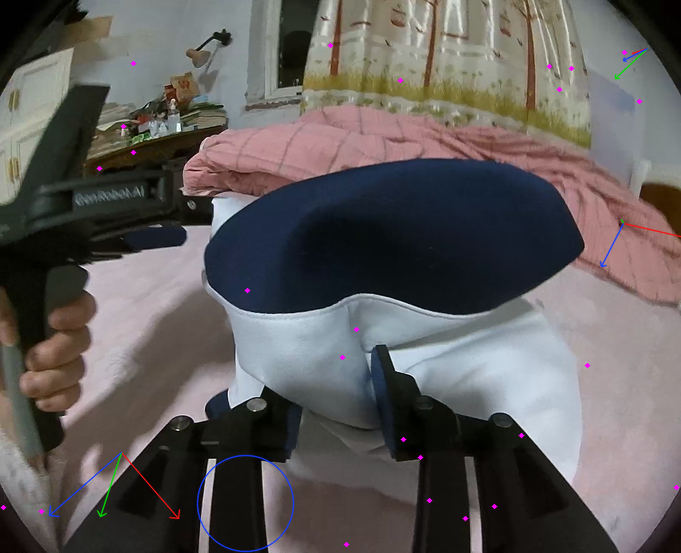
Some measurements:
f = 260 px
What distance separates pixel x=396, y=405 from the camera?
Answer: 79 mm
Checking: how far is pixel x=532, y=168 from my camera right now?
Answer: 534 mm
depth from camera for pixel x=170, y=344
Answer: 221 mm
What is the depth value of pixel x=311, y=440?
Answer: 161 mm
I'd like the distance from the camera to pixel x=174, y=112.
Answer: 929 mm
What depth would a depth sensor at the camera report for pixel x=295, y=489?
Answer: 131 mm
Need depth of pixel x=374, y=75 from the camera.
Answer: 829 mm
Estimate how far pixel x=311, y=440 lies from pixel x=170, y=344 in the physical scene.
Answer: 170 mm
